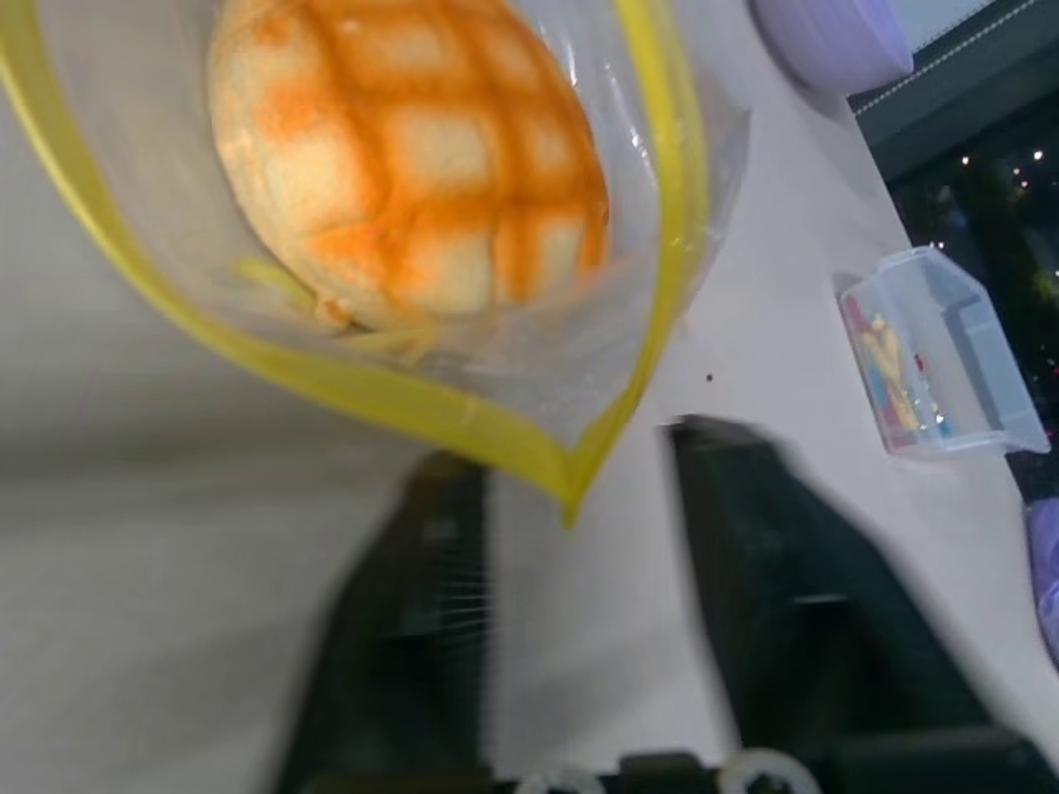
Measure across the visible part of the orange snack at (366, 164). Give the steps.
Actual size ~ 7.6 cm
Edges: (224, 164), (598, 164)
Apparent size = 598 - 224 = 374 px
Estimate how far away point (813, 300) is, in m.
0.346
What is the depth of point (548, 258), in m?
0.131
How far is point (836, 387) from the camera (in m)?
0.322
